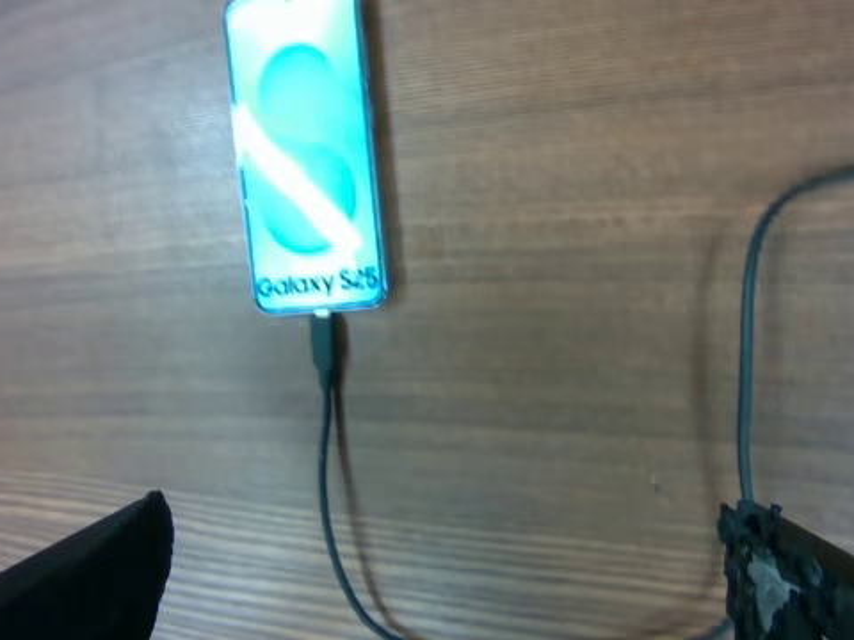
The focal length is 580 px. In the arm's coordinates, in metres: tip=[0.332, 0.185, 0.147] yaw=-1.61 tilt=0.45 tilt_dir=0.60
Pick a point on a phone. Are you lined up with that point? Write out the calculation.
Phone: at (296, 38)
Spot straight below the gripper: (553, 375)
Error right in the picture ≈ -0.116 m
Error up in the picture ≈ 0.148 m
Picture right, in the arm's axes = (cos(yaw), sin(yaw)) = (cos(-1.61), sin(-1.61)) = (-0.039, -0.999)
Picture up, in the arm's axes = (-sin(yaw), cos(yaw)) = (0.999, -0.039)
Move = error right × picture right + error up × picture up = -0.116 × (-0.039, -0.999) + 0.148 × (0.999, -0.039) = (0.152, 0.110) m
Goal = tip + move = (0.332, 0.185) + (0.152, 0.110) = (0.484, 0.295) m
Distance to move = √(0.152² + 0.110²) = 0.188 m
Lined up (within 0.02 m)? 0.188 ≥ 0.02, so no
